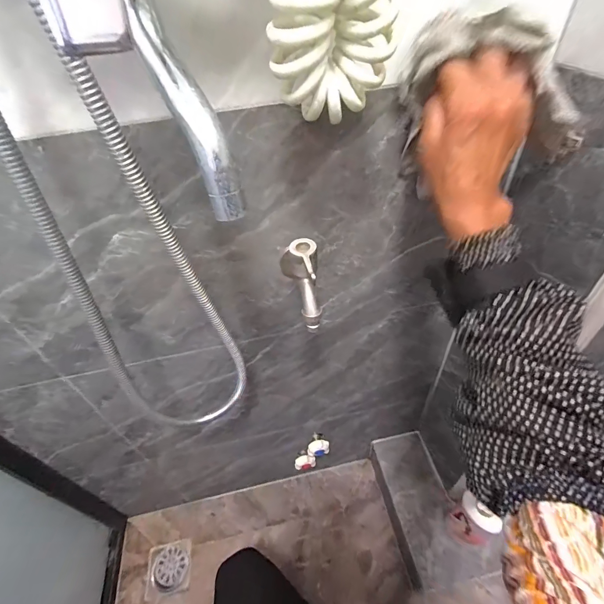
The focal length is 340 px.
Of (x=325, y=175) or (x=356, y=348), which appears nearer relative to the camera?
(x=325, y=175)

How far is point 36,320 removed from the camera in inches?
15.72

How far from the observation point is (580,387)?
0.250 meters

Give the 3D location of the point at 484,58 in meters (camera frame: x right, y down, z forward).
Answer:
(0.133, -0.177, 0.252)

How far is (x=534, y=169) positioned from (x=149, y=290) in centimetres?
44.5

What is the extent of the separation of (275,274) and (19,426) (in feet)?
1.575

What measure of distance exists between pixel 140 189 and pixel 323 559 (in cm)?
83.3

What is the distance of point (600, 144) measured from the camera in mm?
291

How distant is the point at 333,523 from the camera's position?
799mm

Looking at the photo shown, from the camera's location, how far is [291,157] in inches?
13.05

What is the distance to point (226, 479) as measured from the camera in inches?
32.11

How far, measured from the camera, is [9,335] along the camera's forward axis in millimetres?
403

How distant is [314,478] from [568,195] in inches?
33.27

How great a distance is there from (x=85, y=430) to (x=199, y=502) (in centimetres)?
42.2

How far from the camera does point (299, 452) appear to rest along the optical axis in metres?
0.802

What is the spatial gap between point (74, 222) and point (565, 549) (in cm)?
45.7

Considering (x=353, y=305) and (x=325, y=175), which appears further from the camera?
(x=353, y=305)

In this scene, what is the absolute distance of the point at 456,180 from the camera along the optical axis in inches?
10.78

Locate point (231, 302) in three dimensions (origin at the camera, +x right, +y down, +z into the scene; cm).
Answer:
(-9.0, 0.0, 44.1)

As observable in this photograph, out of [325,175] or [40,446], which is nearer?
[325,175]

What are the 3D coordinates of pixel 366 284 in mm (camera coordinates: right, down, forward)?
(88, -24, 471)

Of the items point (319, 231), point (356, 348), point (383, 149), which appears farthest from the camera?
point (356, 348)

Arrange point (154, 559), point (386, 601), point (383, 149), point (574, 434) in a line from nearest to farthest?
point (574, 434), point (383, 149), point (386, 601), point (154, 559)
